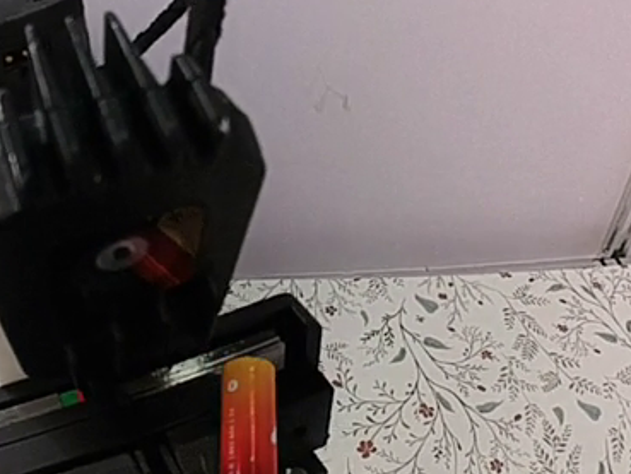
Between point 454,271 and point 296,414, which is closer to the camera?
point 296,414

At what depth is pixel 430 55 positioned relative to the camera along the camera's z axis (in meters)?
0.597

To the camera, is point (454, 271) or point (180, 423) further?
point (454, 271)

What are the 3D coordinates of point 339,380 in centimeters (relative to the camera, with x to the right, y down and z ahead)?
(2.6, 14.5, 57.9)

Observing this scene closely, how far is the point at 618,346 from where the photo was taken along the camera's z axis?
632 mm

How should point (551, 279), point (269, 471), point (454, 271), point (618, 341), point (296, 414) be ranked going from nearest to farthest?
point (269, 471), point (296, 414), point (618, 341), point (551, 279), point (454, 271)

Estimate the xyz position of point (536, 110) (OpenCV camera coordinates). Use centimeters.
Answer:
(26.8, -14.6, 65.9)

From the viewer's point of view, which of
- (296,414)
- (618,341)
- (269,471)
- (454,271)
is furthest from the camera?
(454,271)

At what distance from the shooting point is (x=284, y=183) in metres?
0.675

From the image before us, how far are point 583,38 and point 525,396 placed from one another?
40.2cm

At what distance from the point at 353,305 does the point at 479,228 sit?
219mm

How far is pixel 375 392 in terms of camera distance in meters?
0.571

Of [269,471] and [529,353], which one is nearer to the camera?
[269,471]

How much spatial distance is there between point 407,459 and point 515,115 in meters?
0.405

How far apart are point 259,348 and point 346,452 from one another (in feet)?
1.373

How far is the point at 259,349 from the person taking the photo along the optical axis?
0.137 m

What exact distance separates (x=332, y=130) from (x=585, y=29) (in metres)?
0.323

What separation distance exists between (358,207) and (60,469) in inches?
24.55

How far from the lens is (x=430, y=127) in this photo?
2.145 ft

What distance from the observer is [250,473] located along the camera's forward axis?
95 millimetres

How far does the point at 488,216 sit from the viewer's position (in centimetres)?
75.1

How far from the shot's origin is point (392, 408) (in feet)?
1.835

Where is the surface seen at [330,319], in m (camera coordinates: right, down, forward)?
(0.018, 0.091, 0.644)
